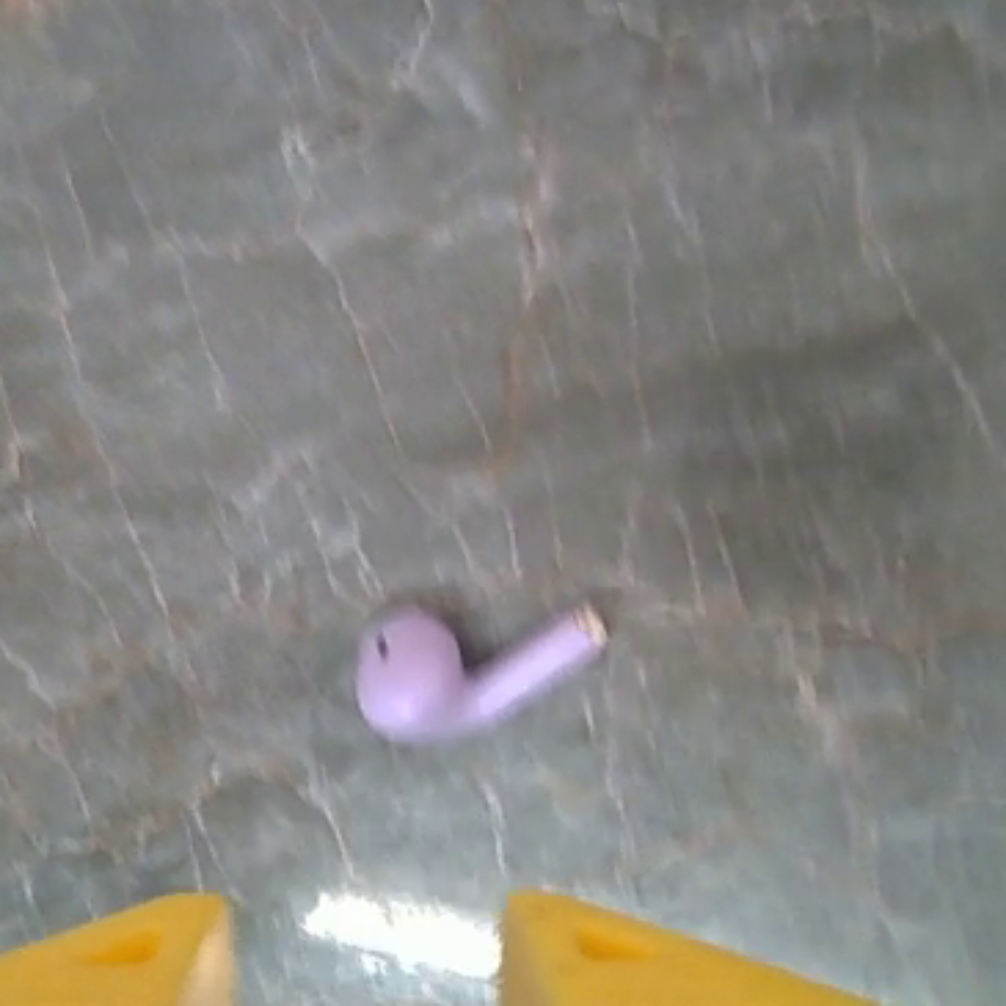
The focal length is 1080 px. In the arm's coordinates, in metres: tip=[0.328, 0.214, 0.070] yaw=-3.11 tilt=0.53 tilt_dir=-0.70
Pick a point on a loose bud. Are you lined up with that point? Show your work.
Loose bud: at (442, 676)
Spot straight below the gripper: (535, 754)
Gap right in the image ≈ -0.011 m
Gap up in the image ≈ 0.011 m
Image right, in the arm's axes = (cos(yaw), sin(yaw)) = (cos(-3.11), sin(-3.11)) = (-1.000, -0.032)
Image up, in the arm's axes = (-sin(yaw), cos(yaw)) = (0.032, -1.000)
Move = gap right × image right + gap up × image up = -0.011 × (-1.000, -0.032) + 0.011 × (0.032, -1.000) = (0.011, -0.011) m
New position = tip + move = (0.328, 0.214) + (0.011, -0.011) = (0.339, 0.203) m
Length of the move = √(0.011² + (-0.011)²) = 0.016 m
Lined up (within 0.02 m)? 0.016 < 0.02, so yes
